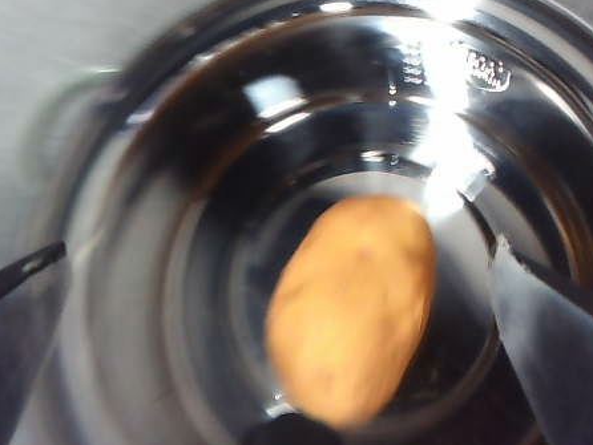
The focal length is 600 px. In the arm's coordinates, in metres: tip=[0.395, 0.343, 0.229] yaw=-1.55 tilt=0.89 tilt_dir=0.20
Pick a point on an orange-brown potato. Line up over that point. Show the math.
Orange-brown potato: at (354, 308)
Where the gripper would land: (336, 344)
Error right in the picture ≈ 0.007 m
Error up in the picture ≈ 0.012 m
Picture right, in the arm's axes = (cos(yaw), sin(yaw)) = (cos(-1.55), sin(-1.55)) = (0.021, -1.000)
Picture up, in the arm's axes = (-sin(yaw), cos(yaw)) = (1.000, 0.021)
Move = error right * picture right + error up * picture up = 0.007 * (0.021, -1.000) + 0.012 * (1.000, 0.021) = (0.012, -0.007) m
Target = tip + move = (0.395, 0.343) + (0.012, -0.007) = (0.407, 0.336) m
Distance to move = sqrt(0.012^2 + (-0.007)^2) = 0.014 m
Lined up before the move (within 0.02 m)? 0.014 < 0.02, so yes
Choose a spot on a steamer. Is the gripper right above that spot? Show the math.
Steamer: at (591, 105)
Where the gripper would land: (336, 344)
Error right in the picture ≈ 0.093 m
Error up in the picture ≈ 0.069 m
Picture right, in the arm's axes = (cos(yaw), sin(yaw)) = (cos(-1.55), sin(-1.55)) = (0.021, -1.000)
Picture up, in the arm's axes = (-sin(yaw), cos(yaw)) = (1.000, 0.021)
Move = error right * picture right + error up * picture up = 0.093 * (0.021, -1.000) + 0.069 * (1.000, 0.021) = (0.071, -0.092) m
Target = tip + move = (0.395, 0.343) + (0.071, -0.092) = (0.466, 0.251) m
Distance to move = sqrt(0.071^2 + (-0.092)^2) = 0.116 m
Lined up (within 0.02 m)? 0.116 >= 0.02, so no
